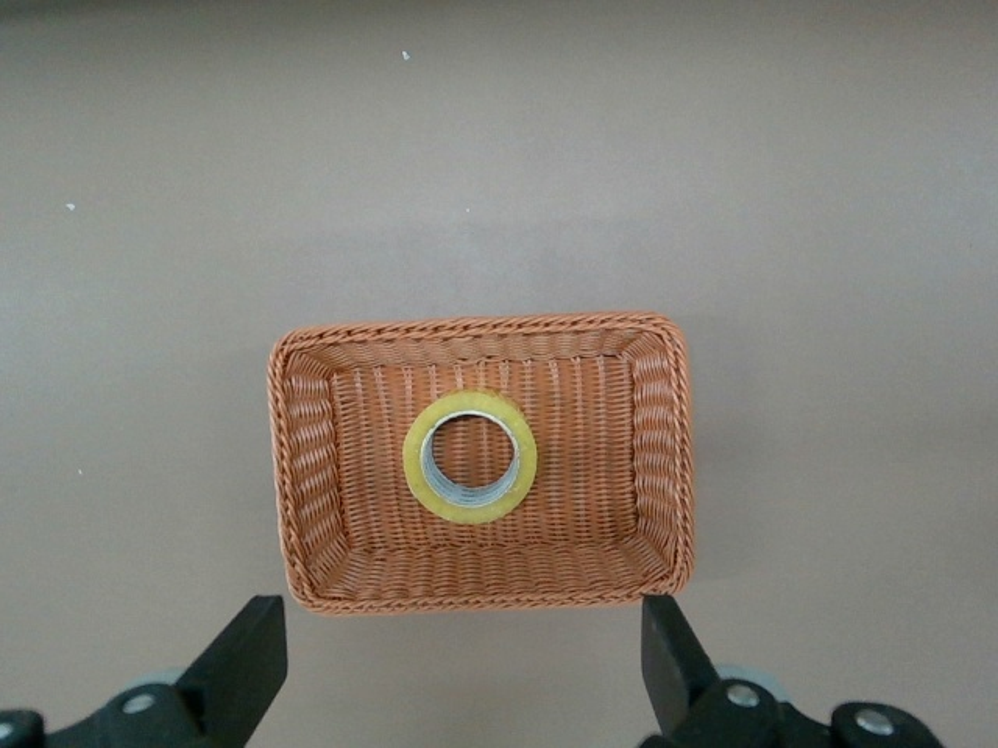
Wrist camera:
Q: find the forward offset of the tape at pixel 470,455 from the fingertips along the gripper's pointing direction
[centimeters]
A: 39.9
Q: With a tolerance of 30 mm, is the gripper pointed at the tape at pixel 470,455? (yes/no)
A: no
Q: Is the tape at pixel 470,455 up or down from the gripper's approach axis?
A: down
